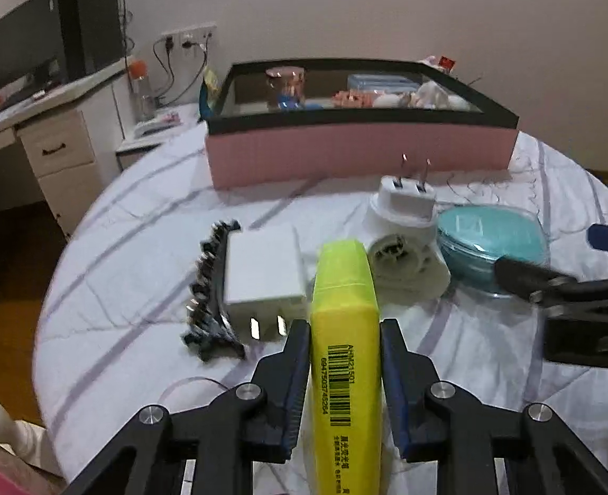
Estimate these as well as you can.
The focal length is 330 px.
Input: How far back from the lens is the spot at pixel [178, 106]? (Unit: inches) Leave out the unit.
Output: 48.4
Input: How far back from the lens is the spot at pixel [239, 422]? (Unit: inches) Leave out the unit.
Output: 2.7
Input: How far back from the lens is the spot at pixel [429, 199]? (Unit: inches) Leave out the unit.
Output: 5.7
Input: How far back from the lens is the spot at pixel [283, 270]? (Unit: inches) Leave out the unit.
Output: 6.1
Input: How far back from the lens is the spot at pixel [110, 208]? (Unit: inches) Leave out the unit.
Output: 9.2
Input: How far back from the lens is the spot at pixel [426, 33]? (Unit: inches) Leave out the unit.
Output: 44.4
